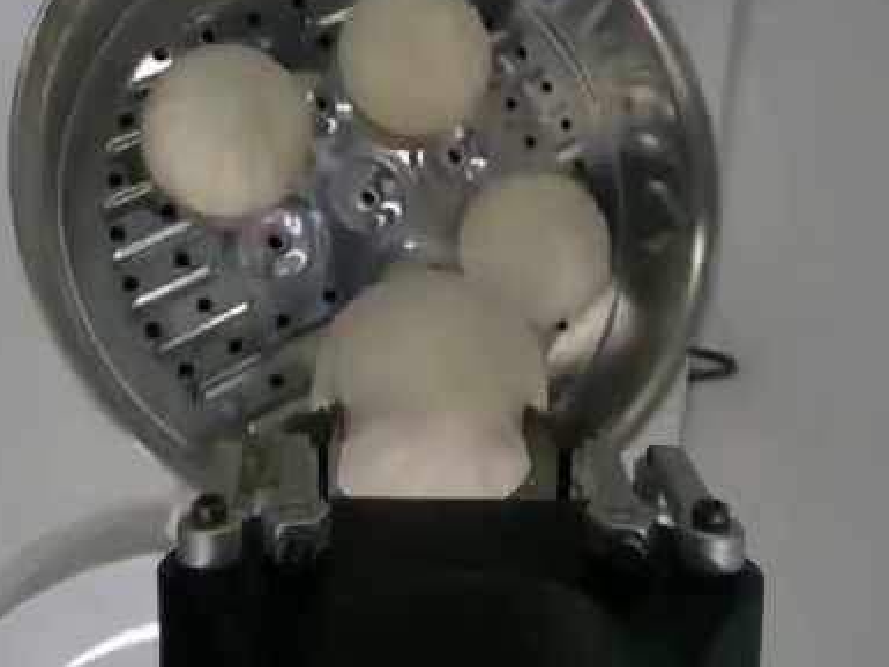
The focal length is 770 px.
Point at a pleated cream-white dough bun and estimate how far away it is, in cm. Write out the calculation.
Position in the image: (229, 116)
Edge pixels: (158, 83), (296, 180)
Apparent size = sqrt((296 - 158)**2 + (180 - 83)**2) = 169 px
Physical size ~ 7.4 cm
Depth = focal length * physical size / apparent size = 770 * 7.4 / 169 = 33.7 cm
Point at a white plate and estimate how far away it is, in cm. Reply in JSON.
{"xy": [84, 626], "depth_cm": 43.2}
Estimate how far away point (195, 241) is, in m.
0.356
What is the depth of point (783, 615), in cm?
56.3
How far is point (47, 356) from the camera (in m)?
0.464
